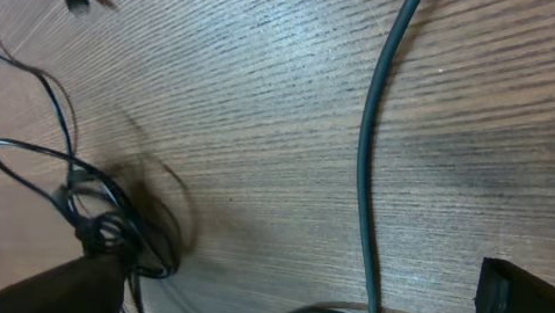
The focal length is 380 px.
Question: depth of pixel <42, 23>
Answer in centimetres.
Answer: 24.8 cm

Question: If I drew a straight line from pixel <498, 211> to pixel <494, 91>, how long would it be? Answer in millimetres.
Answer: 40 mm

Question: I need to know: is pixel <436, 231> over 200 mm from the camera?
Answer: No

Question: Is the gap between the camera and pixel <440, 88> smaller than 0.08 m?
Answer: No

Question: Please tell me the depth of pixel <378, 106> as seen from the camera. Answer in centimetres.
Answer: 12.9 cm

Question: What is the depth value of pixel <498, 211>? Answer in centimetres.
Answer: 11.7 cm

